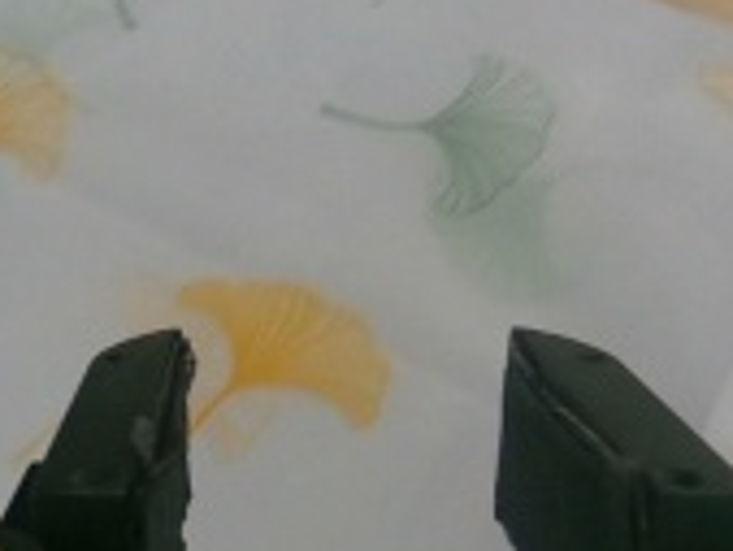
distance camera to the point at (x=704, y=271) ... 0.243 meters
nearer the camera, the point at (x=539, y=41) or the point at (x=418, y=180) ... The point at (x=418, y=180)
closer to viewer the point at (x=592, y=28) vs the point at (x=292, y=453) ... The point at (x=292, y=453)
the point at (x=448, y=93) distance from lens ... 0.276 meters
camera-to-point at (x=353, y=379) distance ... 0.215 meters
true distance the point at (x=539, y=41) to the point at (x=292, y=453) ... 0.155 meters
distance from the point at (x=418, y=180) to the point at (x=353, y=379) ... 0.064 meters
